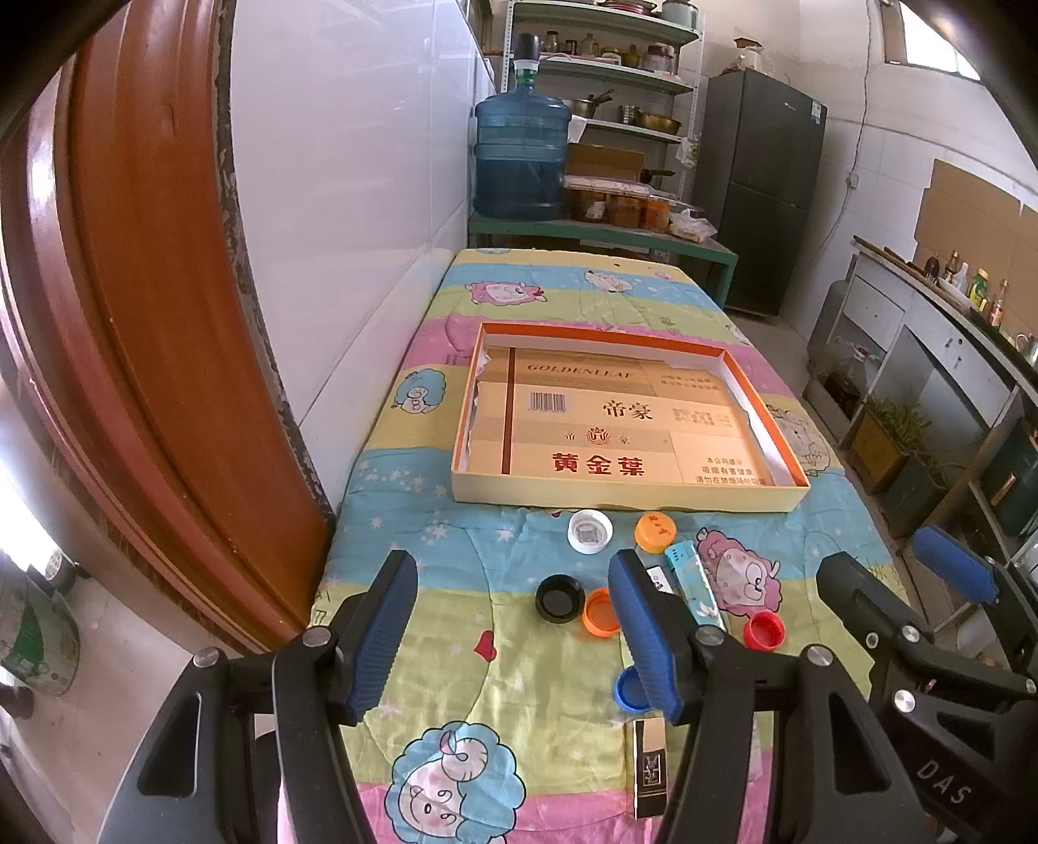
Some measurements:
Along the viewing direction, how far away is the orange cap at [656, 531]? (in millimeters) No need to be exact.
~263 millimeters
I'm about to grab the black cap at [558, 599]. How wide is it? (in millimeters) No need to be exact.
~31 millimeters
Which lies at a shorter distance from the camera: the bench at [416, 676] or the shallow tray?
the bench
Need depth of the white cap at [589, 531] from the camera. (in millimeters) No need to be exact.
~274 millimeters
